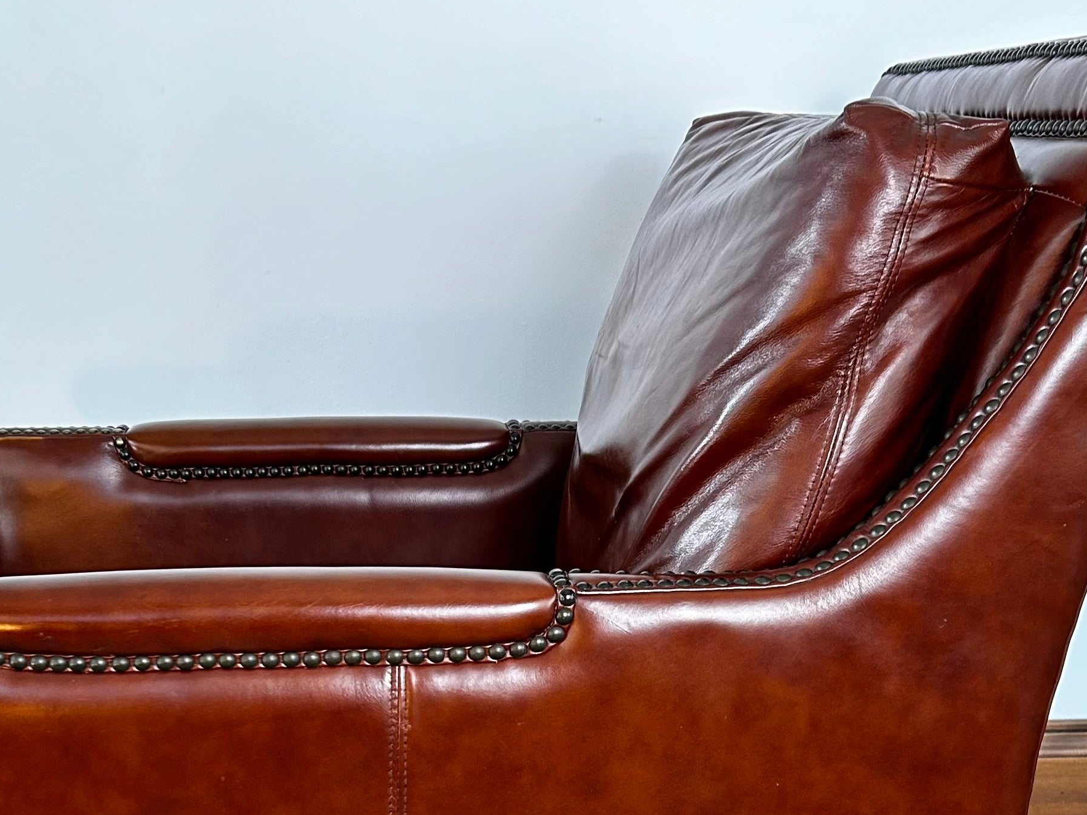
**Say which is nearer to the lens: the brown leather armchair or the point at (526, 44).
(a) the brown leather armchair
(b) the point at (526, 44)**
(a)

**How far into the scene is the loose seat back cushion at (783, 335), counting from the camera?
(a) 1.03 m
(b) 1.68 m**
(b)

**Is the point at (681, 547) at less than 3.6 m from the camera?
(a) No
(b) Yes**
(b)

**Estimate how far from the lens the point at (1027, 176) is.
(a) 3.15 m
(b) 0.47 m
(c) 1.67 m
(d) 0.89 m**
(c)

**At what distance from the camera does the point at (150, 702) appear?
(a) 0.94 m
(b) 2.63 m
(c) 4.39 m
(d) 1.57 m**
(d)

